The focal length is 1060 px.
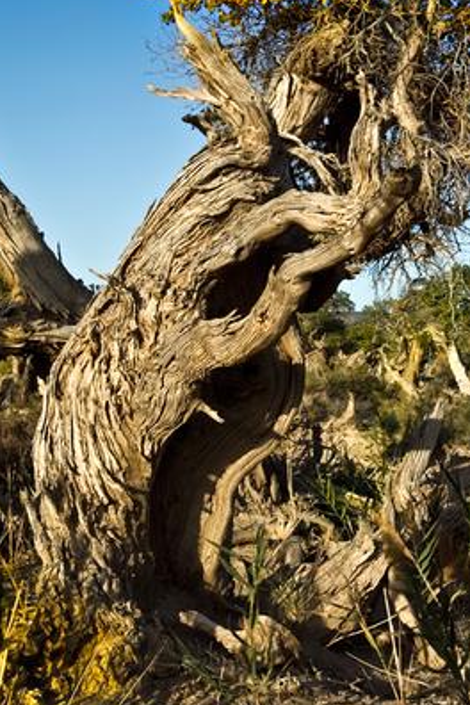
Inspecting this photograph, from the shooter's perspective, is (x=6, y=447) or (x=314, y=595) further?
(x=6, y=447)

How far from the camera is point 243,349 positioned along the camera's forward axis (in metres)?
5.78

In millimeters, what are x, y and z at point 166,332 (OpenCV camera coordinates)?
(-384, -116, 5938)

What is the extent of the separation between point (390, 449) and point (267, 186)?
6.54m

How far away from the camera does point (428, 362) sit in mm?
22831

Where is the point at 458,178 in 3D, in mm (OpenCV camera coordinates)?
(1549, -1201, 7229)

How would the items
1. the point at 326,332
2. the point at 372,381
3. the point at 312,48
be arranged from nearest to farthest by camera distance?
1. the point at 312,48
2. the point at 372,381
3. the point at 326,332

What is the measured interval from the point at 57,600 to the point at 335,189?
3.07 metres

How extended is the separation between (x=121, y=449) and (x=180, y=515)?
2.85ft

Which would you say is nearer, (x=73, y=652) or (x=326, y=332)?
(x=73, y=652)

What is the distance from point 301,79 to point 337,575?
3.49 metres

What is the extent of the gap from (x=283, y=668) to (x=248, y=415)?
2.02 m

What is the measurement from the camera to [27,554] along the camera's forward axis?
17.1 ft

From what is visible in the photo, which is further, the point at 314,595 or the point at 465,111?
the point at 465,111

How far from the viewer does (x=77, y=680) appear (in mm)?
4461

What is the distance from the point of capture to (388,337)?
2321 cm

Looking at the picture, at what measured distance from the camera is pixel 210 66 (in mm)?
5668

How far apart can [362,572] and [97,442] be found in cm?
171

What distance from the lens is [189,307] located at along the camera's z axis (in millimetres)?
5991

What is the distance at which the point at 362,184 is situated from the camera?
5.58 meters

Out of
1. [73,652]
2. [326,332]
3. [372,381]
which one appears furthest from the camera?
[326,332]

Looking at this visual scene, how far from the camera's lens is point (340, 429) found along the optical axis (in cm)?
1370

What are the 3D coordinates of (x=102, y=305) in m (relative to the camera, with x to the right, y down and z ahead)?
(-0.76, -0.27, 6.06)
